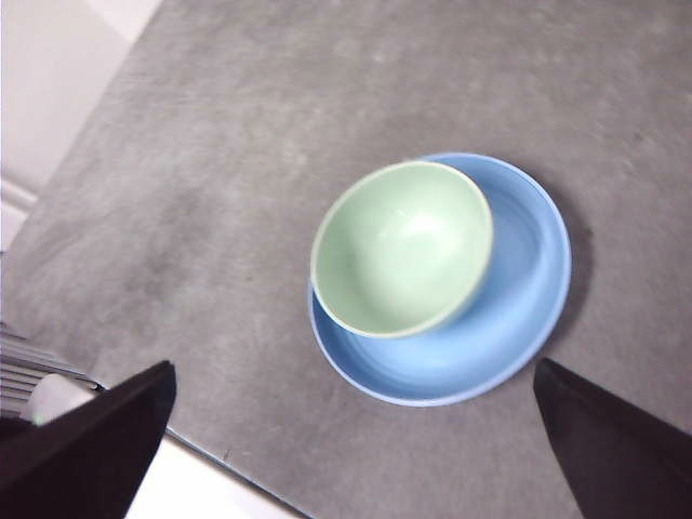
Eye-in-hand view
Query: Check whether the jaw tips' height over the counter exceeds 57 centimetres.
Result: no
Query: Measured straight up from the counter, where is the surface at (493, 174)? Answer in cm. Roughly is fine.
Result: Its height is 2 centimetres.
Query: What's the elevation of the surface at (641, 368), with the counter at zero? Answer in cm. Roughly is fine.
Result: It's 0 centimetres up.
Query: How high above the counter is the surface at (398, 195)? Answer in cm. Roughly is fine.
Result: Its height is 3 centimetres.
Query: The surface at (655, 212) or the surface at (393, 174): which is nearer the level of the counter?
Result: The surface at (655, 212) is lower.
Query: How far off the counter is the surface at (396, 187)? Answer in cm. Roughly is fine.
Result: It's 4 centimetres up.
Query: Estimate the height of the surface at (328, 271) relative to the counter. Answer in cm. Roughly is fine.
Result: Its height is 5 centimetres.
